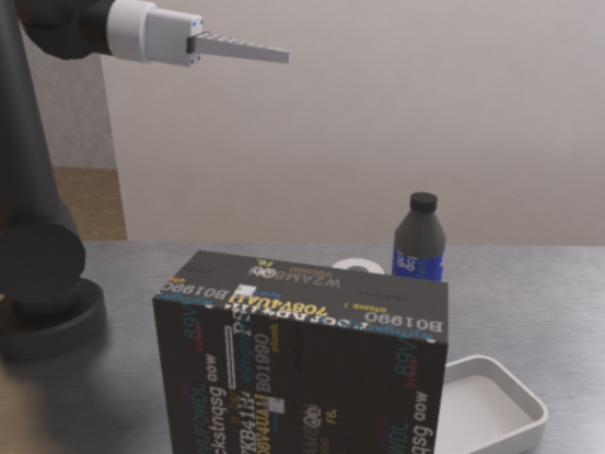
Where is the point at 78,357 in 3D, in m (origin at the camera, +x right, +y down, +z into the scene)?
(-0.237, 0.137, 0.557)

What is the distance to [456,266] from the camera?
721 millimetres

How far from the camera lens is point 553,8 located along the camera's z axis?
87.2 centimetres

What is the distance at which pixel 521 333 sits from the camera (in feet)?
1.92

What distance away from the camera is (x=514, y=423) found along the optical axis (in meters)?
0.46

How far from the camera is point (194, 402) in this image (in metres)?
0.31

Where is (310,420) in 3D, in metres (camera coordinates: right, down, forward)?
(0.005, 0.108, 0.290)

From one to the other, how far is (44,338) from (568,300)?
0.62 meters

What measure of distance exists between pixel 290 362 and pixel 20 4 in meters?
0.48

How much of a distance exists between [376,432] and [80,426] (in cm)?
31.4

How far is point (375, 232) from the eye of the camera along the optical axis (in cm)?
108.3

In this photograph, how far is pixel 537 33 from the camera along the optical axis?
89.2cm

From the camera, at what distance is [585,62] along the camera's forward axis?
0.91 m

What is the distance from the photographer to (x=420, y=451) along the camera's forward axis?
0.28 meters

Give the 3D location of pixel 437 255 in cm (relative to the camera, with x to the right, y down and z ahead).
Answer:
(15.1, 3.1, 55.9)
